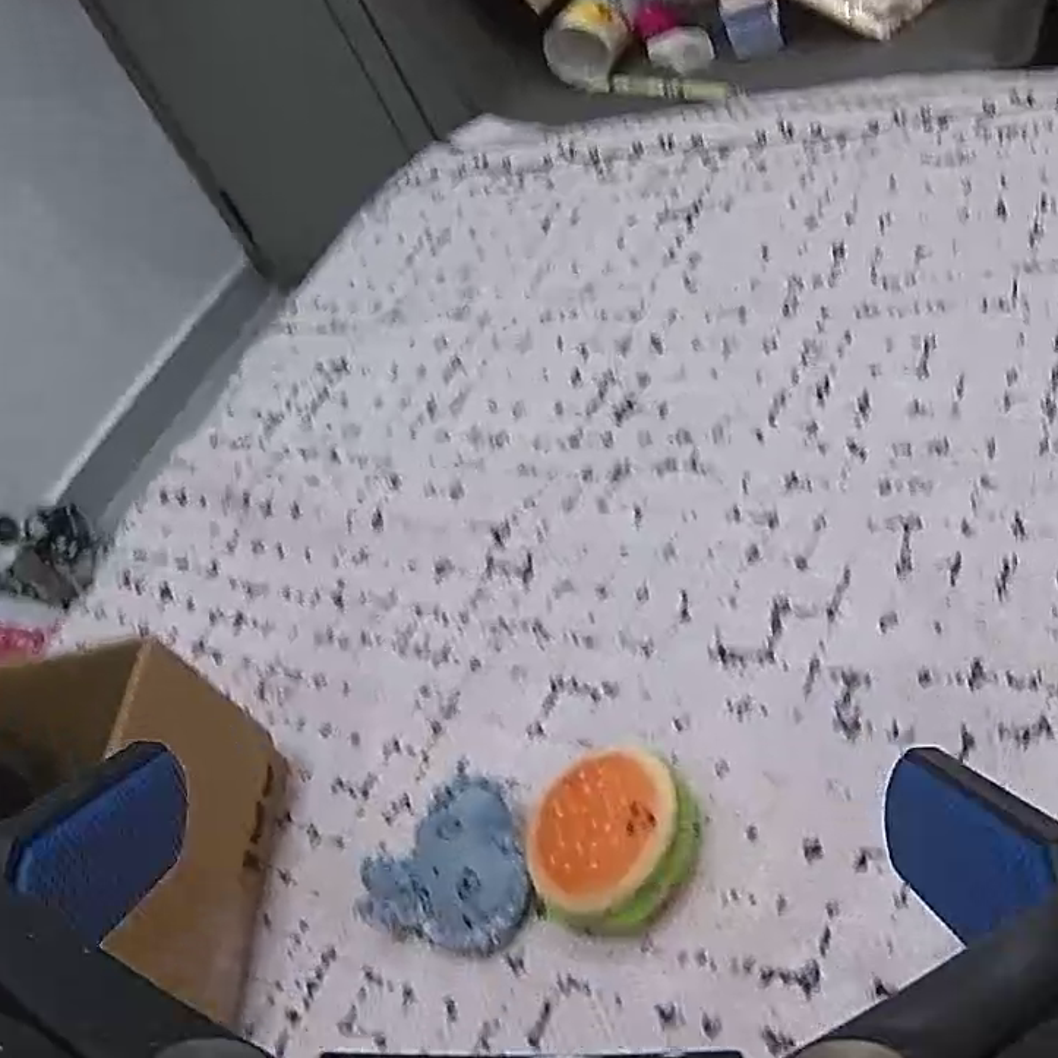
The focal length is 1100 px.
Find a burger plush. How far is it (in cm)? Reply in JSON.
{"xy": [618, 843], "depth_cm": 31.3}
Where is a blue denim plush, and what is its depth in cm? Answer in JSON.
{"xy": [449, 865], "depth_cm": 35.0}
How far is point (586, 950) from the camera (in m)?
0.323
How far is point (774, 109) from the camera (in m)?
0.618
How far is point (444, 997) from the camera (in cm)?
33.6
